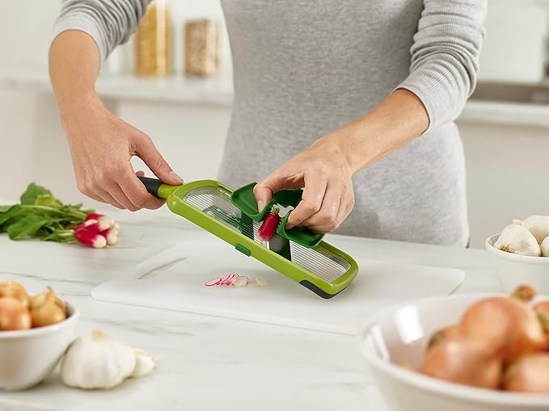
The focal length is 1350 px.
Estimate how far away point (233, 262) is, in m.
1.694
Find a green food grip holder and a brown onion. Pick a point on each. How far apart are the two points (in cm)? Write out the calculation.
Green food grip holder: at (281, 199), depth ≈ 161.2 cm
Brown onion: at (464, 362), depth ≈ 107.8 cm
Difference in the image plane ≈ 19.6 cm
Depth difference = 161.2 − 107.8 = 53.4 cm
Distance = √(difference in the image plane² + depth difference²) = √(19.6² + 53.4²) = 56.9 cm
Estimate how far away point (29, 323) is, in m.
1.236
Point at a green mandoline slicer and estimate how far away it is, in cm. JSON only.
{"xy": [246, 225], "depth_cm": 159.5}
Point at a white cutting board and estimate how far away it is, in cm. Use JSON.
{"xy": [279, 290], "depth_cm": 157.6}
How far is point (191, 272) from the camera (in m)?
1.648
